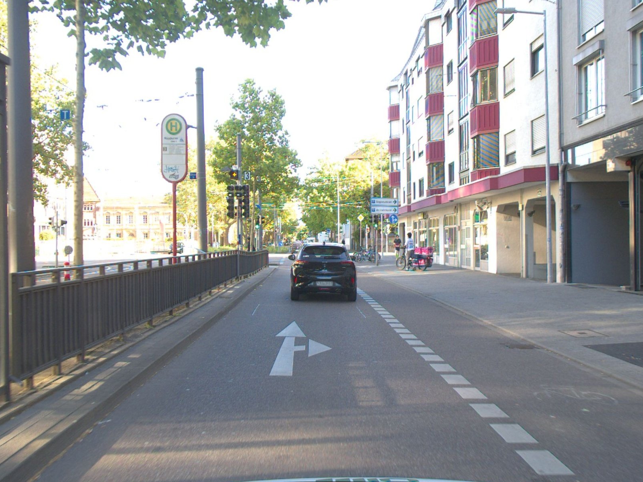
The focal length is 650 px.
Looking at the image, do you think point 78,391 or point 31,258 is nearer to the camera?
point 78,391

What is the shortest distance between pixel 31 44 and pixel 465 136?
2943cm

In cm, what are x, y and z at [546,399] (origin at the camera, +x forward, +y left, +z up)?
(640, -224, -150)

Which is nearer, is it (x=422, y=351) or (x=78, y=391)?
(x=78, y=391)

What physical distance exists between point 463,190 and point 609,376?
893 inches

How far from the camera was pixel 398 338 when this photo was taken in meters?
10.3

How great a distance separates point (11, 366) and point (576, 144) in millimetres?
18904

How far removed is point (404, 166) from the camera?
54488 millimetres

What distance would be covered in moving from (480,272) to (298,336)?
20.4 meters

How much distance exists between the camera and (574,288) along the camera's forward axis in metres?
18.7

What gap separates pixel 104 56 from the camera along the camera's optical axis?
8.58 meters

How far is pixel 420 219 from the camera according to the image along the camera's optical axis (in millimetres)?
47592

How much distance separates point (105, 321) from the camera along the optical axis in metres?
7.48

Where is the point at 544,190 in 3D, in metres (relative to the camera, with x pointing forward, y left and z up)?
(23.21, -8.02, 1.75)

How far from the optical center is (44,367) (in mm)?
5821

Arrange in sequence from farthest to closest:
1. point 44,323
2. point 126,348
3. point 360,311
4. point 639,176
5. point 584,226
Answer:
point 584,226, point 639,176, point 360,311, point 126,348, point 44,323

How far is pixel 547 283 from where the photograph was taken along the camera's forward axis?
68.4 ft

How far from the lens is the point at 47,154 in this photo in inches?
1377

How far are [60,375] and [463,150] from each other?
3098 centimetres

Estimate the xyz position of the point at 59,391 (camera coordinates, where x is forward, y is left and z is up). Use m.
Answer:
(5.71, 2.28, -1.26)

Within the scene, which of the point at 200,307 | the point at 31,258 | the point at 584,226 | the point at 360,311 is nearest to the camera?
the point at 31,258

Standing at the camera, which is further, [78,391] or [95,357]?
[95,357]

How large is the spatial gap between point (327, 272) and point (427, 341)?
5.95 meters
